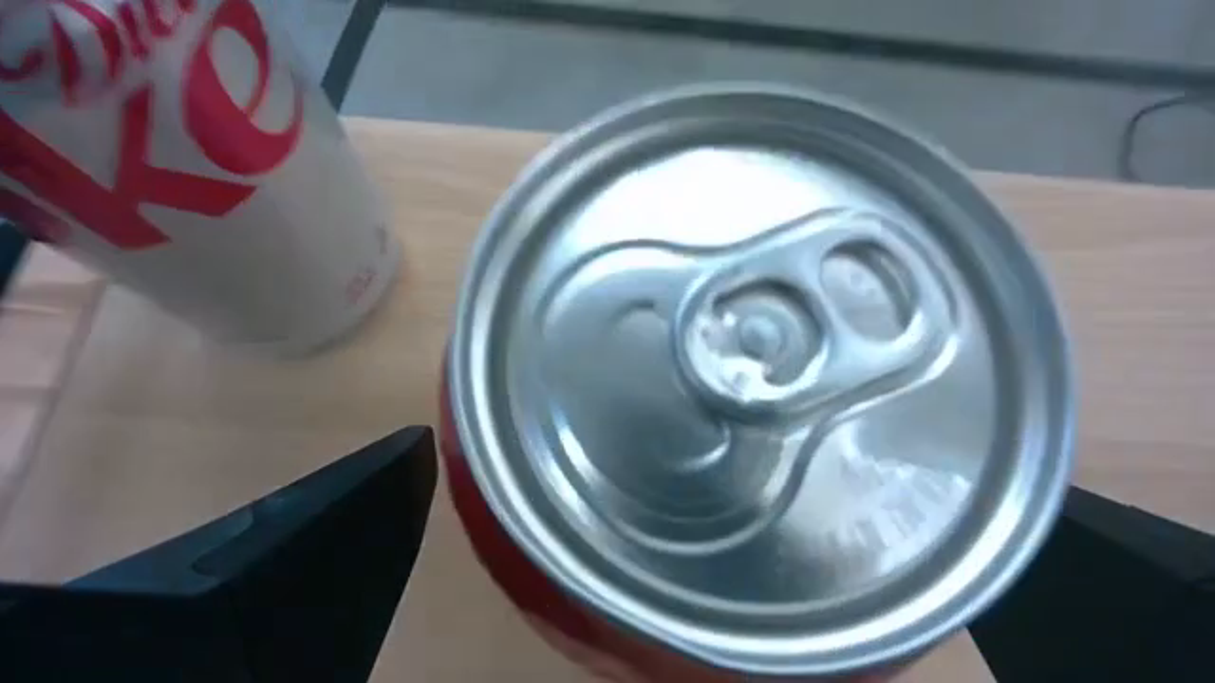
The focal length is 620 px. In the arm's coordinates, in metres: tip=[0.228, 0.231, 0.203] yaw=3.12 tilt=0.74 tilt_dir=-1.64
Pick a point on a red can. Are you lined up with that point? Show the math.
Red can: at (762, 361)
Going straight down, the gripper lands at: (669, 454)
Offset right in the picture ≈ 0.005 m
Offset up in the picture ≈ 0.000 m
Picture right, in the arm's axes = (cos(yaw), sin(yaw)) = (cos(3.12), sin(3.12)) = (-1.000, 0.022)
Picture up, in the arm's axes = (-sin(yaw), cos(yaw)) = (-0.022, -1.000)
Move = offset right · picture right + offset up · picture up = 0.005 · (-1.000, 0.022) + 0.000 · (-0.022, -1.000) = (-0.005, 0.000) m
New position = tip + move = (0.228, 0.231) + (-0.005, 0.000) = (0.223, 0.231) m
Distance to move = √((-0.005)² + 0.000²) = 0.005 m
Lined up (within 0.02 m)? 0.005 < 0.02, so yes
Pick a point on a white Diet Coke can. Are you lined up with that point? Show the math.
White Diet Coke can: at (171, 171)
Going straight down, the gripper lands at: (669, 454)
Offset right in the picture ≈ -0.087 m
Offset up in the picture ≈ 0.043 m
Picture right, in the arm's axes = (cos(yaw), sin(yaw)) = (cos(3.12), sin(3.12)) = (-1.000, 0.022)
Picture up, in the arm's axes = (-sin(yaw), cos(yaw)) = (-0.022, -1.000)
Move = offset right · picture right + offset up · picture up = -0.087 · (-1.000, 0.022) + 0.043 · (-0.022, -1.000) = (0.086, -0.045) m
New position = tip + move = (0.228, 0.231) + (0.086, -0.045) = (0.314, 0.186) m
Distance to move = √(0.086² + (-0.045)²) = 0.097 m
Lined up (within 0.02 m)? 0.097 ≥ 0.02, so no
